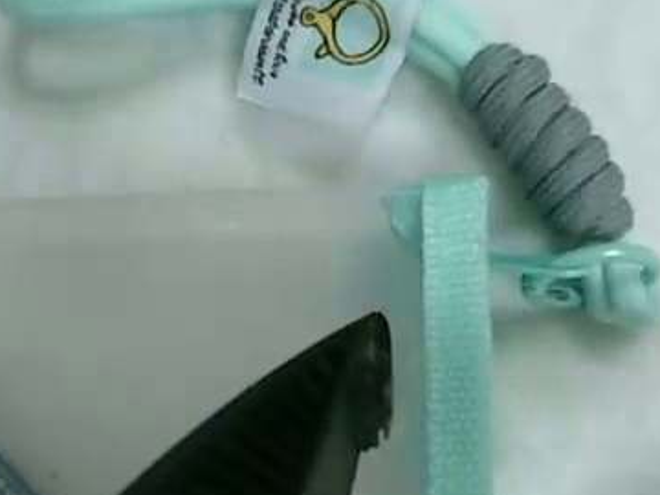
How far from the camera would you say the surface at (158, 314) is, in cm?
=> Approx. 16.8 centimeters
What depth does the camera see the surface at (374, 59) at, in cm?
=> Approx. 15.9 centimeters
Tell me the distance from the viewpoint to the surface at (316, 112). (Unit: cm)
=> Approx. 16.3 centimeters
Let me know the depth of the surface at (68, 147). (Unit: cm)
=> Approx. 17.5 centimeters
